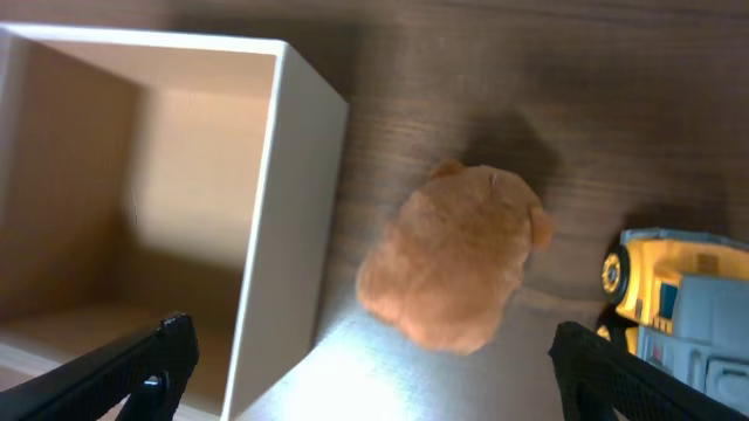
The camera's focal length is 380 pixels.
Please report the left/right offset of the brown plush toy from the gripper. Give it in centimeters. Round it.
Right 4 cm.
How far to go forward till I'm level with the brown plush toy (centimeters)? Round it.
About 7 cm.
